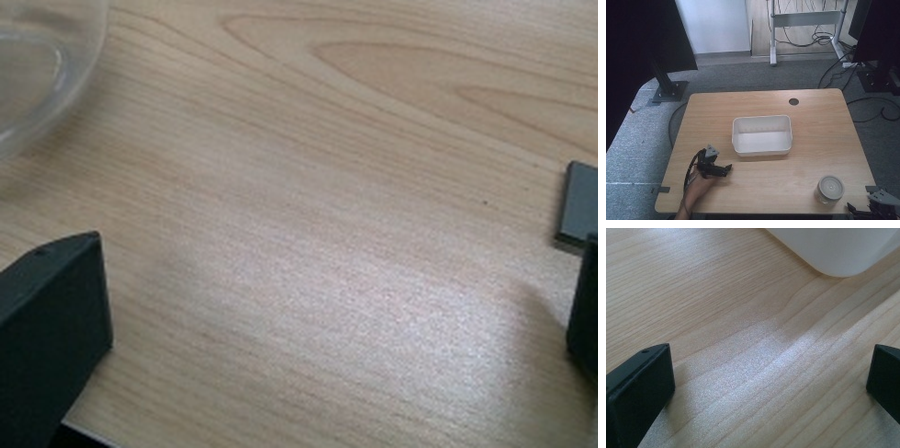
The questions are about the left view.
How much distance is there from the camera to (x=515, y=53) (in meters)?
0.132

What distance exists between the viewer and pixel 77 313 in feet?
0.247

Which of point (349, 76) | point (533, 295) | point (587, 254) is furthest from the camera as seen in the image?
point (349, 76)

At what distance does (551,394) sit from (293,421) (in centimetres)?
4.8

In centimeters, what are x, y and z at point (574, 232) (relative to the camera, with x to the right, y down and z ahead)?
(5.8, 0.2, 10.5)

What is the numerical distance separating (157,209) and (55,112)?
0.108 ft

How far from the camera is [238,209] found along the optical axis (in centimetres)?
11.1

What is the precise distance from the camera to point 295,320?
9.9 centimetres

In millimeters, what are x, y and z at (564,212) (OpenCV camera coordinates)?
(58, -3, 107)

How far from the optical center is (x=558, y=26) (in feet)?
0.450

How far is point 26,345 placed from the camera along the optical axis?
6.3 cm

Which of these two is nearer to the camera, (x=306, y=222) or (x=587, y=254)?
(x=587, y=254)

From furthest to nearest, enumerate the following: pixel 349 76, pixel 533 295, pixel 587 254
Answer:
1. pixel 349 76
2. pixel 533 295
3. pixel 587 254

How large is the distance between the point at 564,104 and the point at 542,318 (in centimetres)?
5.8

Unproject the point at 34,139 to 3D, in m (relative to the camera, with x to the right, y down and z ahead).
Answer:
(-0.060, -0.019, 0.110)

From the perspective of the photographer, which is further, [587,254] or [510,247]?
[510,247]

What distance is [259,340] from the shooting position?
3.81 inches

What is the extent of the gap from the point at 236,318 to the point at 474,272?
50 mm

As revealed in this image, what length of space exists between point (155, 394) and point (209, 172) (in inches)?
1.97

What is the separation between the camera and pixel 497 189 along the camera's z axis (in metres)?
0.113

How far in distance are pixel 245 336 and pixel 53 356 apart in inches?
1.47

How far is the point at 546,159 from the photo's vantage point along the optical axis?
0.116m

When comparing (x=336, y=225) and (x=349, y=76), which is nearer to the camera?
(x=336, y=225)
